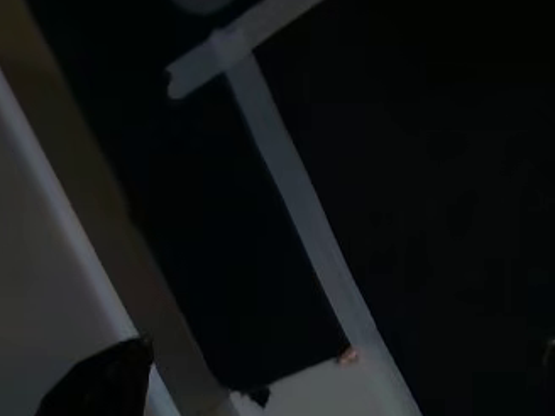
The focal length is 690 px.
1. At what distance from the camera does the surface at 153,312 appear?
roughly 71.7 centimeters
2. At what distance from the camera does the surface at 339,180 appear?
roughly 66.5 centimeters
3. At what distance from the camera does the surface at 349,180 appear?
roughly 66.2 centimeters
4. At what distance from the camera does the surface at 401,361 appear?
roughly 68.2 centimeters
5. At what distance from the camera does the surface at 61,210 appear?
roughly 68.8 centimeters
